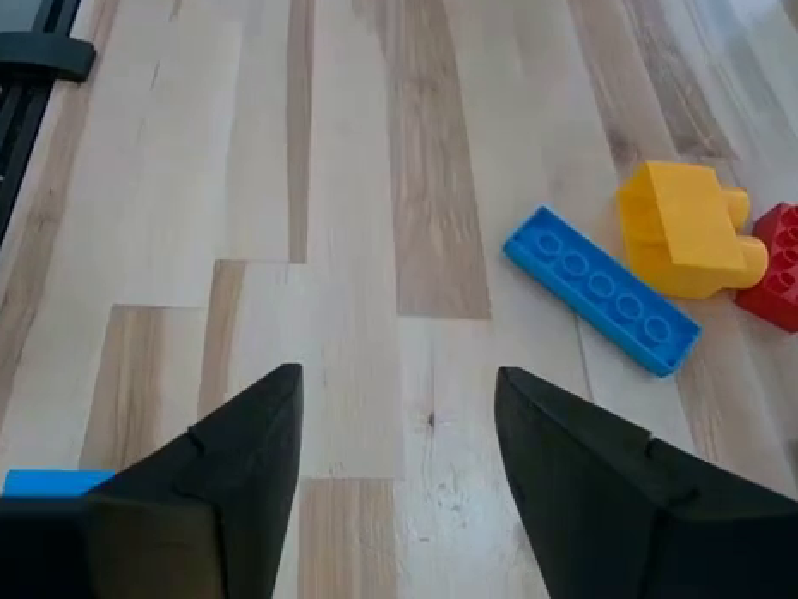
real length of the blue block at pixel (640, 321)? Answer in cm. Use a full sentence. In the real world, the longest dimension of the blue block at pixel (640, 321) is about 9.7 cm.
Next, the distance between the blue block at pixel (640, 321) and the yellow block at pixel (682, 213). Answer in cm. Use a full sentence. In the real scene, the blue block at pixel (640, 321) and the yellow block at pixel (682, 213) are separated by 6.0 cm, point to point.
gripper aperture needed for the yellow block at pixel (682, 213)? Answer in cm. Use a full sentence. The yellow block at pixel (682, 213) measures 6.1 cm across.
